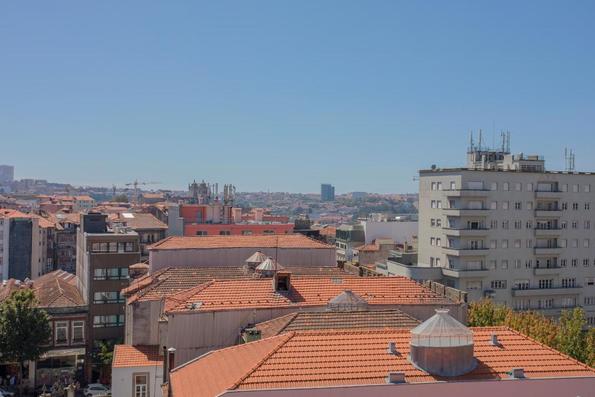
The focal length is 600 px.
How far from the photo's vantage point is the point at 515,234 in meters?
56.9

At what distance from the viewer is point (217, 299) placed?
92.2ft

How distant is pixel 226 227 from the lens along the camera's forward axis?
78.7 m

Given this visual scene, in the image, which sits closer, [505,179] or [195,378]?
[195,378]

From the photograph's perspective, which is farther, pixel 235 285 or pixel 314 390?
pixel 235 285

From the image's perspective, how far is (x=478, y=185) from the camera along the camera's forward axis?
55.5 m

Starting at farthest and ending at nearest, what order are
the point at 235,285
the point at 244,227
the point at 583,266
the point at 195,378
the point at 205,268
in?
the point at 244,227 → the point at 583,266 → the point at 205,268 → the point at 235,285 → the point at 195,378

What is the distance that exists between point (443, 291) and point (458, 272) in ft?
53.8

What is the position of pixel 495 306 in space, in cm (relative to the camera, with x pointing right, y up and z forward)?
(1790, -969, 5375)

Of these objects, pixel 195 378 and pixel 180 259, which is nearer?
pixel 195 378

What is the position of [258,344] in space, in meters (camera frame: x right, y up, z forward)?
(-1.44, -5.35, 21.89)

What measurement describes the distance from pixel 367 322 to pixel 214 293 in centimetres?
753

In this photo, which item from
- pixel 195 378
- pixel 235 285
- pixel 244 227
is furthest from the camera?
pixel 244 227

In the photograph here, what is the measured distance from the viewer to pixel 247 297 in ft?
94.4

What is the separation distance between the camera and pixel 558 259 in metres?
58.2

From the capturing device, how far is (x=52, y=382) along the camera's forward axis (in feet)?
156

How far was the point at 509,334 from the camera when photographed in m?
22.6

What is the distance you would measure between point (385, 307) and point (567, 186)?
36.7 metres

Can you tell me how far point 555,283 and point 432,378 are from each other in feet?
145

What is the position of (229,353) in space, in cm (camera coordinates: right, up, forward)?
(-252, -575, 2205)

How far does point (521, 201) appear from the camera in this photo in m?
57.1

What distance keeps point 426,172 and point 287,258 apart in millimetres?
23668

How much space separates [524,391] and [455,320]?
301cm
